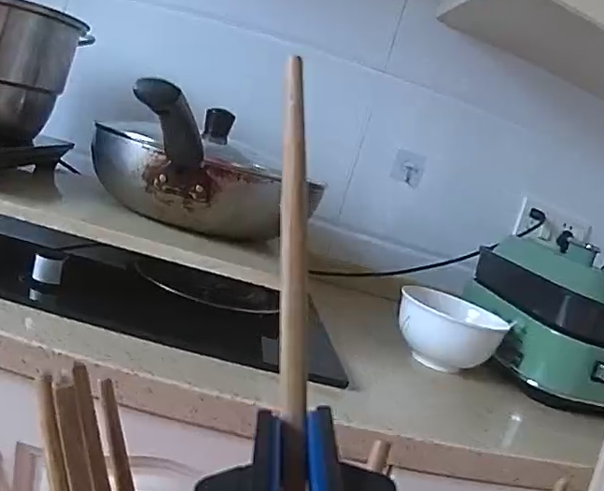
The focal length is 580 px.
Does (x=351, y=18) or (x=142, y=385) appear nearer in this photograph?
(x=142, y=385)

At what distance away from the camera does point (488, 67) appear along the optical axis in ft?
3.390

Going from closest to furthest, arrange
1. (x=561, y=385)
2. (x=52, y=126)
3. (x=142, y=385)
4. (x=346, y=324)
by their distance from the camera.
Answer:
(x=142, y=385), (x=561, y=385), (x=346, y=324), (x=52, y=126)

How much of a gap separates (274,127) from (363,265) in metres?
0.302

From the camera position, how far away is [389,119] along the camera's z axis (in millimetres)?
1031

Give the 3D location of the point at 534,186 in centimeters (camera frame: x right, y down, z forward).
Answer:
(46.5, -12.3, 108.3)

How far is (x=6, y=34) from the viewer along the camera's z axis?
60.3cm

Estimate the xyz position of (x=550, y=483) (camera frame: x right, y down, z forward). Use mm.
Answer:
(268, 250, 536)

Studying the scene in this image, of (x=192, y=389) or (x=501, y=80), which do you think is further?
(x=501, y=80)

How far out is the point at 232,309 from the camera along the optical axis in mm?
692

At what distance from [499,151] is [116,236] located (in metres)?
0.773

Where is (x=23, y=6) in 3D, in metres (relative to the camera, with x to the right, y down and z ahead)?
(-0.334, -0.297, 0.598)

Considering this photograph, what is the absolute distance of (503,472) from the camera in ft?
1.718

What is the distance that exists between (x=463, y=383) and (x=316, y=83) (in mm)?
586

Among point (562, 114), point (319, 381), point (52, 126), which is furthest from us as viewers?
point (562, 114)

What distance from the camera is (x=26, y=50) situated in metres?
0.637

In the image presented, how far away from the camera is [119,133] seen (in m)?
0.634

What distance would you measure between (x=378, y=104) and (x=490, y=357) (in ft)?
1.692

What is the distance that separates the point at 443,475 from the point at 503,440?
0.272 ft

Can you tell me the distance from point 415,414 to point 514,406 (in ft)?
0.637

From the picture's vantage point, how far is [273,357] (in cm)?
58.4

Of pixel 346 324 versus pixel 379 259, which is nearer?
pixel 346 324

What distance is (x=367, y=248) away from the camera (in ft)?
3.499
